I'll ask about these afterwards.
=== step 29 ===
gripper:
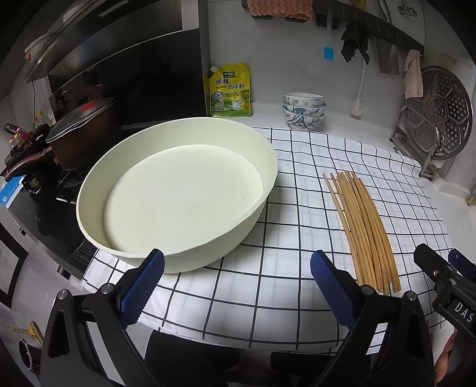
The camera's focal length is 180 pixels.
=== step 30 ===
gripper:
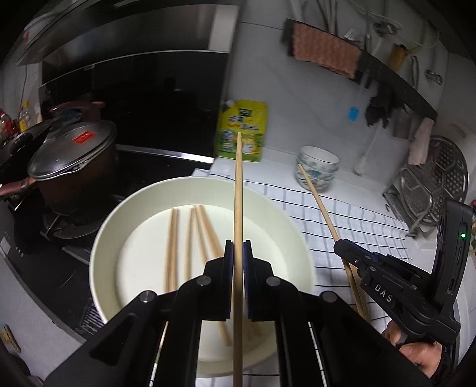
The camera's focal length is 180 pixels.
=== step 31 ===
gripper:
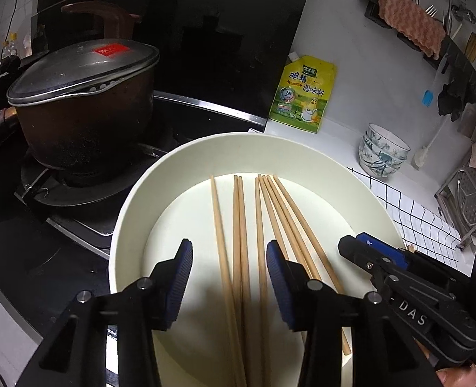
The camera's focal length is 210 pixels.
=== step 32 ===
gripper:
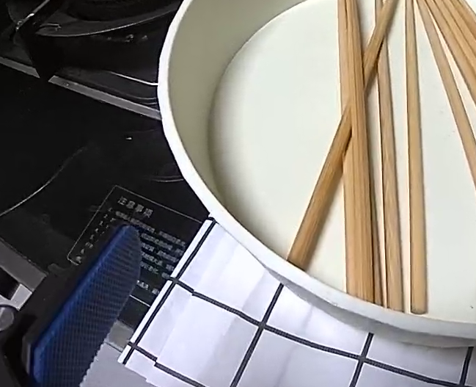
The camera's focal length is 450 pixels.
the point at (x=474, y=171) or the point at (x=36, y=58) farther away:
the point at (x=36, y=58)
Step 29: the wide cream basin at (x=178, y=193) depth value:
25.9 cm
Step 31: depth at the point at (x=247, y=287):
17.5 cm
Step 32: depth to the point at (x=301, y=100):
24.5 cm
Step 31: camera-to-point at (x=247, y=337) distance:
14.6 cm
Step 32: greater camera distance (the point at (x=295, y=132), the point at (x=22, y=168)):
the point at (x=22, y=168)
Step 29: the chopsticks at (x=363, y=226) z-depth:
23.4 cm
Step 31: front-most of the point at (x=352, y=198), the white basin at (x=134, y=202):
the white basin at (x=134, y=202)
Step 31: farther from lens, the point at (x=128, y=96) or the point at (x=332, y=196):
the point at (x=332, y=196)
